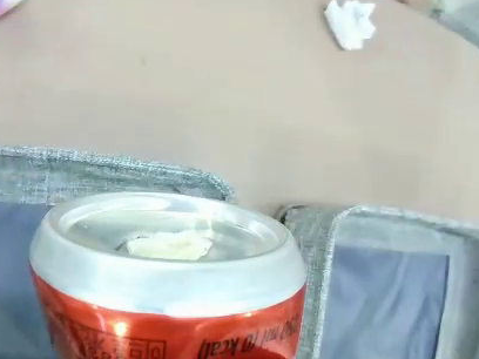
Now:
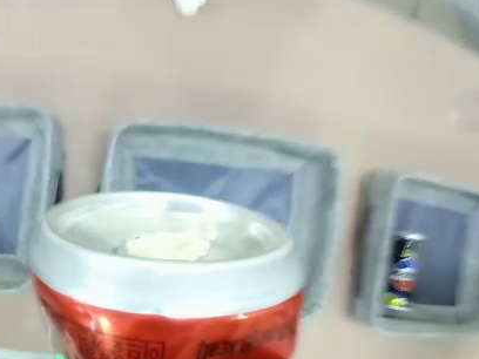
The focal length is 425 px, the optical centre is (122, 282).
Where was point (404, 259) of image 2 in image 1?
out of view
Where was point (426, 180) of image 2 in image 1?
out of view
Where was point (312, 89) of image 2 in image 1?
[458, 151]
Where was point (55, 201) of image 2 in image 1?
hidden
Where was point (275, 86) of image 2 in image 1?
[430, 147]
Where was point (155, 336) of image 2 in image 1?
moved
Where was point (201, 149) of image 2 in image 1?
[376, 229]
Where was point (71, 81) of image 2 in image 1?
[215, 125]
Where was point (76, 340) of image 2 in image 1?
on the gripper
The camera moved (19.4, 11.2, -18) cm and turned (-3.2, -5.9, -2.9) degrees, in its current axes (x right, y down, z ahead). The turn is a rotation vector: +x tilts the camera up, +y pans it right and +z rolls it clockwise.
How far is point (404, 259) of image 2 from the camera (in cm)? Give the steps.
Same point in image 1: out of view, so can't triangulate
Depth ≈ 51.8 cm
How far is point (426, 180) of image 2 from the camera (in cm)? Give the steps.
Same point in image 1: out of view, so can't triangulate
Depth ≈ 45.9 cm
